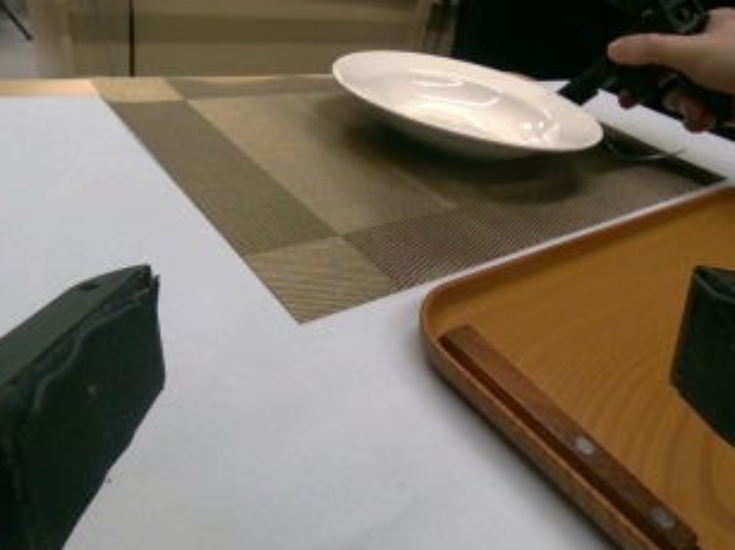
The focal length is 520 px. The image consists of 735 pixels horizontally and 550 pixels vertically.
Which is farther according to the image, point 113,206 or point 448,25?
point 448,25

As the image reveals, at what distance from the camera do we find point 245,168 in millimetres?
313

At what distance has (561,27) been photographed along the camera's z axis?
1.355 meters

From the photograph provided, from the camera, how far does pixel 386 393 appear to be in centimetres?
18.9

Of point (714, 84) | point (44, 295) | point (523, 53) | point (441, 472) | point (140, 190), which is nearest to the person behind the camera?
point (441, 472)

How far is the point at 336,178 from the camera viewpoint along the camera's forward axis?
32.6cm

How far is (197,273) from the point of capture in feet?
0.734

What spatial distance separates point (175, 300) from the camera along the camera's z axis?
0.208 m

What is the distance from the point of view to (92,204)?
252 millimetres

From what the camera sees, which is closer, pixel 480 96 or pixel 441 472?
pixel 441 472

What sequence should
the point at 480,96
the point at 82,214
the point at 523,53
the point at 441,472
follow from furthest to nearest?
1. the point at 523,53
2. the point at 480,96
3. the point at 82,214
4. the point at 441,472

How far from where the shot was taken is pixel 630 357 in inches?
8.90

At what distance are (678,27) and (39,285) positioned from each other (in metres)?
0.482

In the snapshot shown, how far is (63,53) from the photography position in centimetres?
135.1

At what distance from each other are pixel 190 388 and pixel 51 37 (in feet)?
5.242

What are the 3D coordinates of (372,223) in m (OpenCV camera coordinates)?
(0.003, -0.028, 0.288)

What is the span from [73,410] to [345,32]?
1.903 metres

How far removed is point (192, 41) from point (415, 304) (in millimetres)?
1512

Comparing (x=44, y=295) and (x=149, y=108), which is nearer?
(x=44, y=295)

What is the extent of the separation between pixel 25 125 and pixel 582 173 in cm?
39.5

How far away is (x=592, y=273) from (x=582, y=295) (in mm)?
24

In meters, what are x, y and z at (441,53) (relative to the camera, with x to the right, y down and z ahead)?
(0.287, -0.857, 2.011)

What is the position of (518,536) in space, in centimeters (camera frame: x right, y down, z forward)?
(4.4, 7.7, 15.2)
